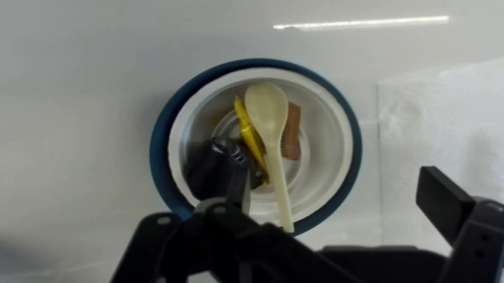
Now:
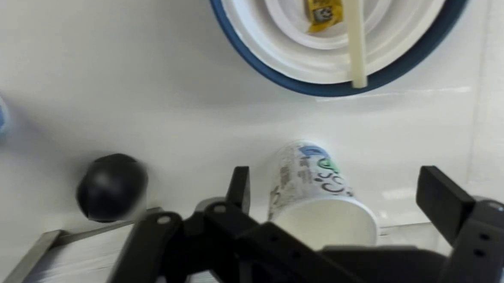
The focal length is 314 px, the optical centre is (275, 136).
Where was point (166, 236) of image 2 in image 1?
on the gripper
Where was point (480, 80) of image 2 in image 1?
[395, 196]
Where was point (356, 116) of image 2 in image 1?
hidden
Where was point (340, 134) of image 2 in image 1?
hidden
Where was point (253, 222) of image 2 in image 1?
on the gripper
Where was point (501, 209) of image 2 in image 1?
on the gripper
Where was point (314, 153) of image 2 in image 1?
hidden
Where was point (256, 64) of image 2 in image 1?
hidden
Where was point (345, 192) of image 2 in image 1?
out of view
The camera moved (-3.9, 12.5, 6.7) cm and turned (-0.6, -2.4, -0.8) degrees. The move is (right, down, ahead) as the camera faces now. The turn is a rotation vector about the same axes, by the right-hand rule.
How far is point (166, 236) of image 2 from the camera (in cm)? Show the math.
Match in image 1: it moves with the camera, so can't triangulate
Depth ≈ 9.8 cm
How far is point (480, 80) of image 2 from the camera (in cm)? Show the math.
Match in image 1: (395, 196)
Lens distortion: small
Without the rotation = (395, 196) rotated by (0.6, 2.4, 0.8) degrees = (409, 195)
Parallax in y = 195 - 80 = 115 px
Pixels from centre = 195 - 136 = 59 px
Depth = (focal length * move down - pixels from centre * move ahead) / parallax = (314 * 12.5 - 59 * 6.7) / 115 = (3925 - 395.3) / 115 = 3529.7 / 115 = 30.7 cm
